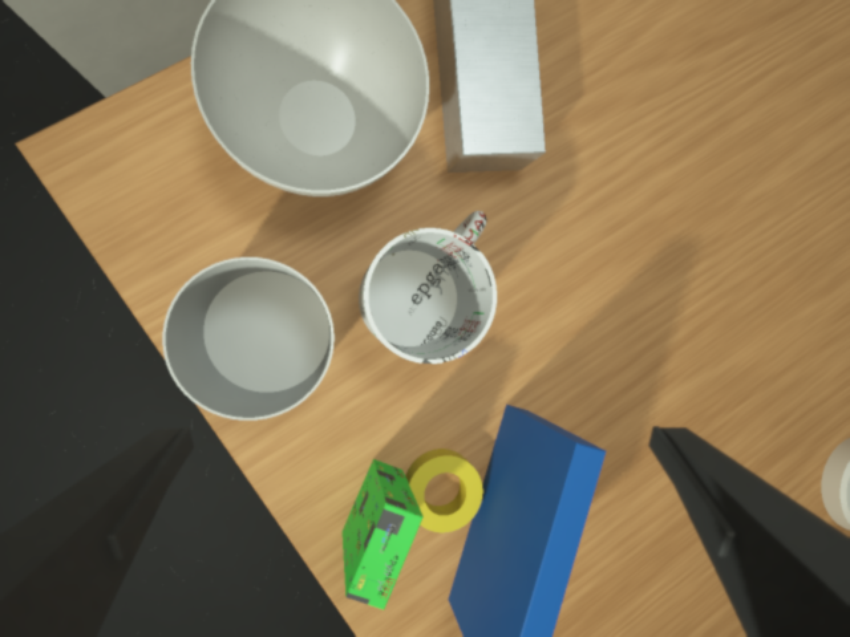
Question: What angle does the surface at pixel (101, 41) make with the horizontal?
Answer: Around 90°.

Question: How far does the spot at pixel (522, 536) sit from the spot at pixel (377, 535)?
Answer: Around 0.090 m.

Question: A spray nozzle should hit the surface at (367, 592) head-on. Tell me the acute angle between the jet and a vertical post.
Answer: Around 0°.

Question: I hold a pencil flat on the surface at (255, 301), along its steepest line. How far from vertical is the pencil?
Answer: Around 90°.

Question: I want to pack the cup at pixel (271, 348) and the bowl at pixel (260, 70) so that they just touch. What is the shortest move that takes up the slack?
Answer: Around 0.044 m.

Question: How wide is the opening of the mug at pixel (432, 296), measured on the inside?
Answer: Around 0.075 m.

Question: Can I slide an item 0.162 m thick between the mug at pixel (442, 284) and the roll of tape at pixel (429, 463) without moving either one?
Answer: No.

